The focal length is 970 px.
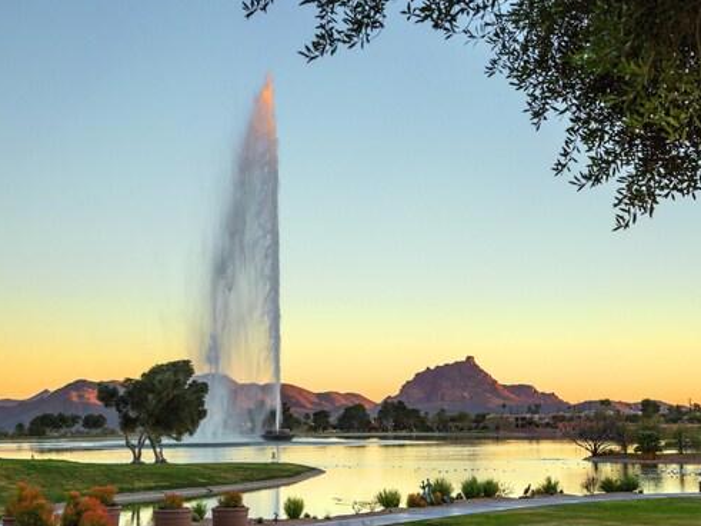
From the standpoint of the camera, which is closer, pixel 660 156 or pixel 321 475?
pixel 660 156

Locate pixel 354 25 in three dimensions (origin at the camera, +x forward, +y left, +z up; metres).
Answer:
(9.23, -0.04, 2.26)

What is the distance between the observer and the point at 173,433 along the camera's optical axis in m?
73.0

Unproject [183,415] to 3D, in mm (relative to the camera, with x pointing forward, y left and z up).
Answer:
(71401, 12270, -11184)

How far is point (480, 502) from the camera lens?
38.6 meters

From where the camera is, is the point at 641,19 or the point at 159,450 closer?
the point at 641,19

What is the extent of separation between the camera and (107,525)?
18821 mm

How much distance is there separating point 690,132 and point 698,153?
0.84ft

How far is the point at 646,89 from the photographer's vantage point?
7.78 m

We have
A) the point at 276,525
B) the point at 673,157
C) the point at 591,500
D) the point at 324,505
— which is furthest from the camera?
the point at 324,505

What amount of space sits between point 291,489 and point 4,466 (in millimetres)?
17712

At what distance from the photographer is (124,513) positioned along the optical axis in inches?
1700

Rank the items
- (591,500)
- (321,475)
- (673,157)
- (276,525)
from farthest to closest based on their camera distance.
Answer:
1. (321,475)
2. (591,500)
3. (276,525)
4. (673,157)

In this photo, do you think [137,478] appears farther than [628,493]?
Yes

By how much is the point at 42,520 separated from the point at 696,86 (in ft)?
57.7

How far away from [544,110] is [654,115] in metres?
3.09

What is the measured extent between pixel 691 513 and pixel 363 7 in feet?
96.9

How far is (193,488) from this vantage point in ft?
188

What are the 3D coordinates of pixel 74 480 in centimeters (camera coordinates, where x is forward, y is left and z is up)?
(5335, 1508, -1193)

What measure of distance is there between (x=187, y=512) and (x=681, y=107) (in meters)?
23.0

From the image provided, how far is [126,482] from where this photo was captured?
2162 inches

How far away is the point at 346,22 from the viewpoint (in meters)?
9.24

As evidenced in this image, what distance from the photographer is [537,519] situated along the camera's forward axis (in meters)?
31.6
